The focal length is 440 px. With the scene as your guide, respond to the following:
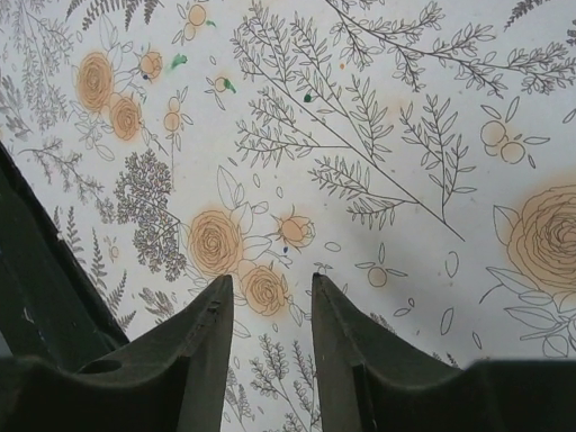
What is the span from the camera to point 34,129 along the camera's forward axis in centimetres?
34.2

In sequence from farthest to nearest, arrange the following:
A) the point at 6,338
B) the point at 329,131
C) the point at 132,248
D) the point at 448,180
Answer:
the point at 6,338
the point at 132,248
the point at 329,131
the point at 448,180

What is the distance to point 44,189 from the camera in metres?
0.341

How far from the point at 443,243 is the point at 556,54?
0.263 feet

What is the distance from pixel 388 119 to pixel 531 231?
73 mm

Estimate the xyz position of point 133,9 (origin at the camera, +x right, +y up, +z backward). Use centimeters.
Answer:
(-9.6, 12.8, -27.4)

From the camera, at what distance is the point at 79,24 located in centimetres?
30.3

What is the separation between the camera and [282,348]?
0.233 meters

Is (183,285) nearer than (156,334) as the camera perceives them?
No

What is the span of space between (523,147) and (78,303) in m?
0.315

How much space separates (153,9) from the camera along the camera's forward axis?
0.868 feet

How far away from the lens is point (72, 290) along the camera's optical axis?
338 millimetres

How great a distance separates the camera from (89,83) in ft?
0.991

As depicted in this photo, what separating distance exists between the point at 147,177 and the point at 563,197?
0.728ft

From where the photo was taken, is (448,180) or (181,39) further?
(181,39)

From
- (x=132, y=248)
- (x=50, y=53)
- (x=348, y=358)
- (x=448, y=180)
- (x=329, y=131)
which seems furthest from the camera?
(x=50, y=53)

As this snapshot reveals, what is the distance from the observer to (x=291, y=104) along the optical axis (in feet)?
0.721

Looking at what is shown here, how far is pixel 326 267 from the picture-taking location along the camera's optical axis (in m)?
0.216

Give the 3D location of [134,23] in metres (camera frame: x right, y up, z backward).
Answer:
(-0.096, 0.120, -0.274)

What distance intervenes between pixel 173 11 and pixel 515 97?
0.190 m

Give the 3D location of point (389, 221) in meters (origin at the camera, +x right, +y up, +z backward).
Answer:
(0.045, -0.002, -0.198)

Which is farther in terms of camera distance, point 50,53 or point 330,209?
point 50,53

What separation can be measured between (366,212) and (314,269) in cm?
4.0
